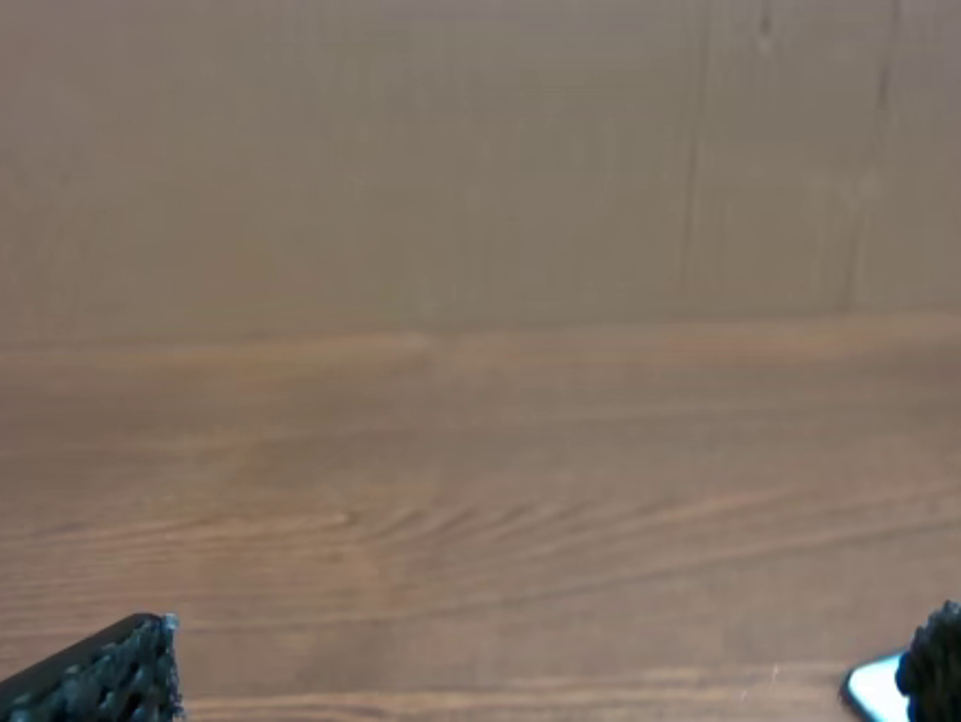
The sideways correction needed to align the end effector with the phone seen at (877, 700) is 140 mm to the right.
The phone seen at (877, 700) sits 280 mm from the camera.
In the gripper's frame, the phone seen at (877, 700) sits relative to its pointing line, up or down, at 157 mm down.
